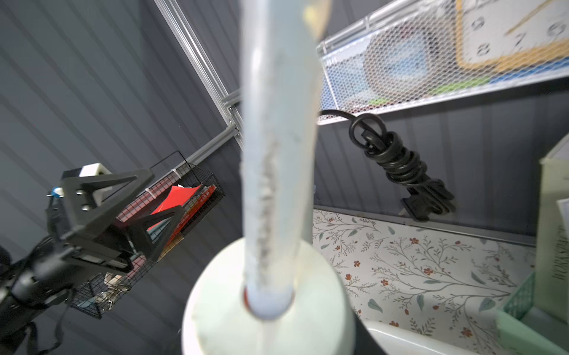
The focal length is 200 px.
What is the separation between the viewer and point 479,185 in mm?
424

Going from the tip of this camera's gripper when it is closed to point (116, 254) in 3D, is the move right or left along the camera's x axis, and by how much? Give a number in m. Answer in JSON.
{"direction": "left", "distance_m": 0.192}

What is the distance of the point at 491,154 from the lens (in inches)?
15.00

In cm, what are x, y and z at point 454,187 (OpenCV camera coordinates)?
(41.2, 2.9, 45.7)

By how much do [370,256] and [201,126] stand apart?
65.2 centimetres

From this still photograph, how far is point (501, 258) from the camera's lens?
0.391 metres

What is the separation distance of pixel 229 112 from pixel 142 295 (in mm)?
610

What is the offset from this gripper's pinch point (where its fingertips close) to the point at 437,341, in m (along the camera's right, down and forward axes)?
(0.207, 0.150, 0.160)

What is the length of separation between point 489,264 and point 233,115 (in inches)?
30.88

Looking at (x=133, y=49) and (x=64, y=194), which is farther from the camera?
(x=133, y=49)

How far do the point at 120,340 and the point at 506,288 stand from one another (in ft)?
2.883

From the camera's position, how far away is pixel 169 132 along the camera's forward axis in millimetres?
639

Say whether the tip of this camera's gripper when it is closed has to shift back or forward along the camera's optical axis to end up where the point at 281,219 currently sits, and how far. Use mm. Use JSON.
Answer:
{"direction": "back", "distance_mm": 42}

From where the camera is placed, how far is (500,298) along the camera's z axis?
349mm

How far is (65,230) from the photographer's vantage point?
0.642 feet

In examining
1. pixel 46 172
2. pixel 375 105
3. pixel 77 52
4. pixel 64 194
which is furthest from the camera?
pixel 77 52

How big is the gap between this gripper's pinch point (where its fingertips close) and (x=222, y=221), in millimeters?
694

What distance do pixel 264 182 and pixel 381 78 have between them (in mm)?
343

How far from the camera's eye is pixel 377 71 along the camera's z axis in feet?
1.026

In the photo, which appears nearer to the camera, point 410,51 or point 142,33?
point 410,51

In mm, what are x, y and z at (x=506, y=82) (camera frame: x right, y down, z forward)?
(259, -95, 223)

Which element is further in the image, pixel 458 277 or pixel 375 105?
pixel 458 277

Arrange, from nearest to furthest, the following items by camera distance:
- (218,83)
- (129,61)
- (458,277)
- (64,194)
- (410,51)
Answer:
(64,194)
(410,51)
(458,277)
(129,61)
(218,83)

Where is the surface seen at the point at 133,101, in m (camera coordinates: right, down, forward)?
(-0.411, -0.198, 0.577)

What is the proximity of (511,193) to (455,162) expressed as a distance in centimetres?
10.8

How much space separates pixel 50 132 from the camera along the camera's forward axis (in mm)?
467

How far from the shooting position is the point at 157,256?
0.965ft
